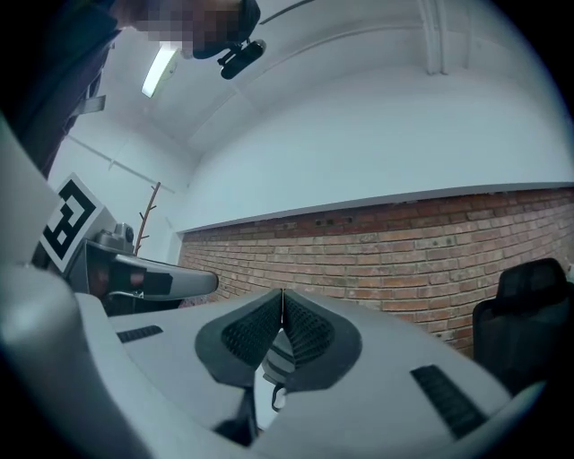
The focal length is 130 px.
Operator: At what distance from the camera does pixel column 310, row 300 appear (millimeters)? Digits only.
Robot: 85
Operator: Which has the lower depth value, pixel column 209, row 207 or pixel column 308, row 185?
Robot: pixel column 308, row 185
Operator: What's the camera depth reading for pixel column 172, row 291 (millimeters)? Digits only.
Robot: 88
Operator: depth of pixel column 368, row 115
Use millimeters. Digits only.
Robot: 725
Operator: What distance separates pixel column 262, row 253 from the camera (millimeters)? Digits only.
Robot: 1013
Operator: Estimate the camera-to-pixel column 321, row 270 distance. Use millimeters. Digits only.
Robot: 749
